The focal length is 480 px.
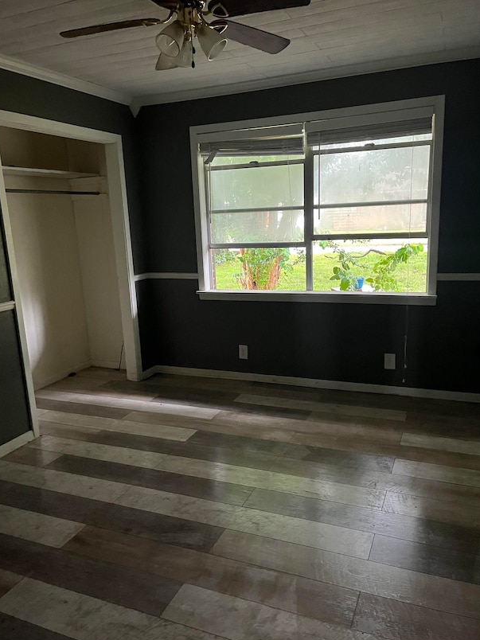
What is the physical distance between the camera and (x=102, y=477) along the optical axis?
2887 millimetres

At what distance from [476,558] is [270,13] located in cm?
284

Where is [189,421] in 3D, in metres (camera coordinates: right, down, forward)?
(-0.39, 0.77, 3.63)

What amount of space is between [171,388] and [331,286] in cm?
170

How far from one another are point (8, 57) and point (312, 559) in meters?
3.38

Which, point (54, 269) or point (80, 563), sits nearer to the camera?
point (80, 563)

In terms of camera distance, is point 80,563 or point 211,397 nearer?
point 80,563

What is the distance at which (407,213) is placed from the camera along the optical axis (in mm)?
3759

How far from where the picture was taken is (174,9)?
1.93 m

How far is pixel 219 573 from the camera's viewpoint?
206 centimetres

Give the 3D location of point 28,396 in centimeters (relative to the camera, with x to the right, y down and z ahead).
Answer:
(-150, 54, 337)

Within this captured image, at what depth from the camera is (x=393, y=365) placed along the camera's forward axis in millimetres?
3955

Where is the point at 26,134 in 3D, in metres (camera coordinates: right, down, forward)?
(-1.96, -1.70, 4.42)

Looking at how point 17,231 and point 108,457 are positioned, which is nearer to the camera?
point 108,457

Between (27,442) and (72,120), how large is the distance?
243 cm

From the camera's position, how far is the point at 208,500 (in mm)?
2594

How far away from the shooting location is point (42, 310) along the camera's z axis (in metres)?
4.65

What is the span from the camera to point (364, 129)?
3.72 metres

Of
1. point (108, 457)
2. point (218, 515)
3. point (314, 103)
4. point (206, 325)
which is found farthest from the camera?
point (206, 325)

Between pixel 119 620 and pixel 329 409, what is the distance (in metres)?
2.28

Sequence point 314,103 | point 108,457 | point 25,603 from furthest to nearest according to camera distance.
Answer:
point 314,103 > point 108,457 > point 25,603

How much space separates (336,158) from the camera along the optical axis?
3873 millimetres

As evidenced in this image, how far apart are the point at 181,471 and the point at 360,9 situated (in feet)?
9.07
